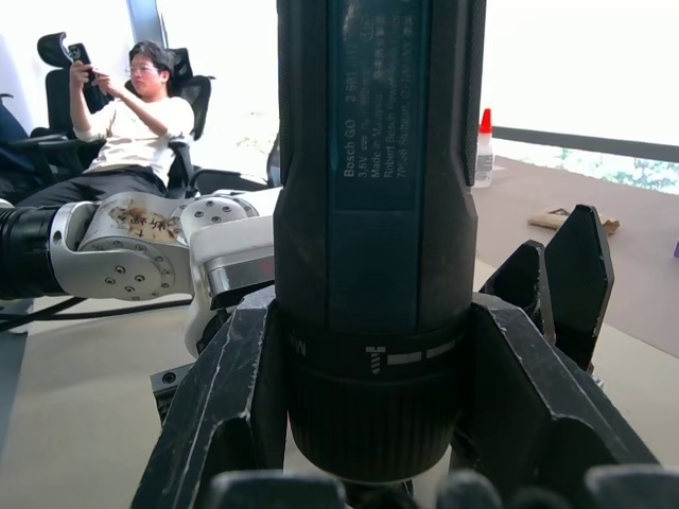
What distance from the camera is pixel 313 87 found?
6.4 centimetres

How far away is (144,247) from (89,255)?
34 millimetres

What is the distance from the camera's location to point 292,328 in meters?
0.08

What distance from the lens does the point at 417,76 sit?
0.204 ft

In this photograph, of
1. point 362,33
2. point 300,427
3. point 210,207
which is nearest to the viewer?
point 362,33

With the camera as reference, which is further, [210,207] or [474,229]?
[210,207]

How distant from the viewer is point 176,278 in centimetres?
27.1

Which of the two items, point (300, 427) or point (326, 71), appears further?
point (300, 427)

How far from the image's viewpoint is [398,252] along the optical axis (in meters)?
0.07

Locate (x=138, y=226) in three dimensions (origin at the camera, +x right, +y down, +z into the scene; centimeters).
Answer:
(-12.8, -1.7, 26.2)

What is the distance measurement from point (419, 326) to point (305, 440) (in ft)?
0.13

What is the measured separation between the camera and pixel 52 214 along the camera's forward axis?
26.7cm

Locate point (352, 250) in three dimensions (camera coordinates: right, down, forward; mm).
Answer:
(2, 0, 68)

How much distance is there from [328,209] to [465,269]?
1.05 inches

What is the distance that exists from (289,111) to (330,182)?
15 millimetres

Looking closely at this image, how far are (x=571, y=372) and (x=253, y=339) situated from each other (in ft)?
0.16

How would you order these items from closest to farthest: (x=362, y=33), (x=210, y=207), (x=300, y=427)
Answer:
(x=362, y=33), (x=300, y=427), (x=210, y=207)

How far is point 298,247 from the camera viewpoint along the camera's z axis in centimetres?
7.1

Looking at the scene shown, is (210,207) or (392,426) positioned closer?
(392,426)

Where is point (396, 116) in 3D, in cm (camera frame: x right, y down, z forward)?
(0.9, -2.1, 6.3)

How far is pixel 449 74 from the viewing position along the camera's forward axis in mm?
63

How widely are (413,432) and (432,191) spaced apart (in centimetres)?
4.6

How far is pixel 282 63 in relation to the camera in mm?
73
